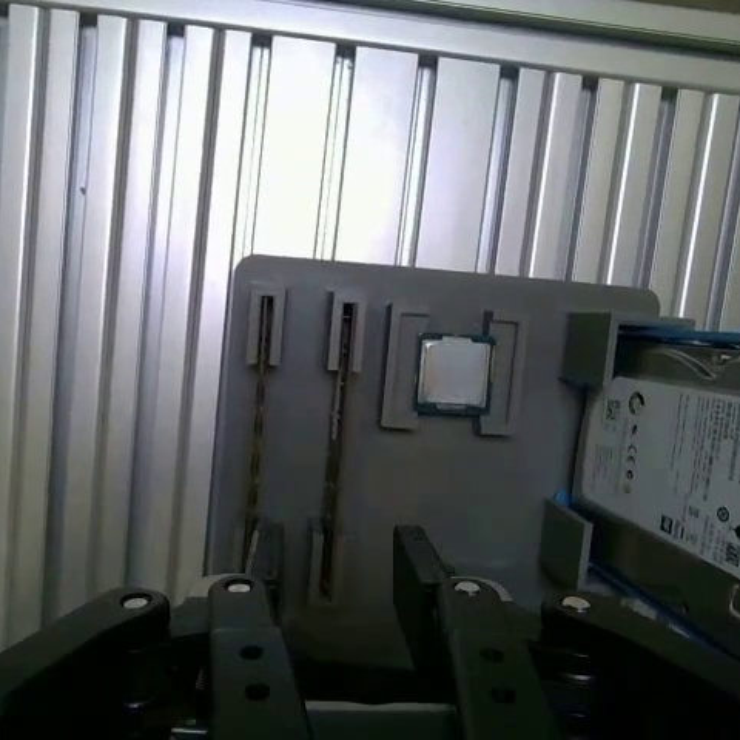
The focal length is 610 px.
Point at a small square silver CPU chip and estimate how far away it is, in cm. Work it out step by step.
Pixel: (454, 363)
Endpoints: (451, 414), (456, 337)
Apparent size = √((456 - 451)² + (414 - 337)²) = 77 px
True size ≈ 3.6 cm
Depth = focal length × true size / apparent size = 610 × 3.6 / 77 = 28.5 cm
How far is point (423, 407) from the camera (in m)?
0.282
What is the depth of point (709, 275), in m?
0.299
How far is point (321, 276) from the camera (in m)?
0.282
